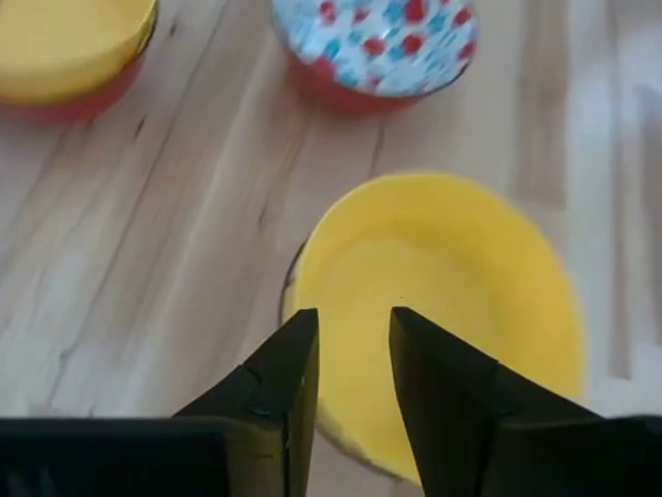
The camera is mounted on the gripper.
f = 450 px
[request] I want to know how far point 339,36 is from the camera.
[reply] 29.8cm
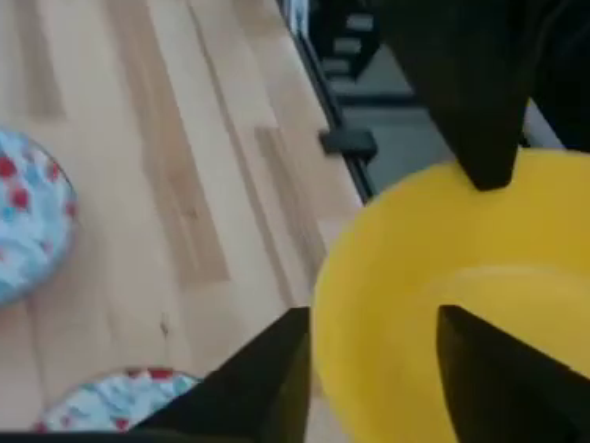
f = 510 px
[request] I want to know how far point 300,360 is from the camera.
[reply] 8.4cm
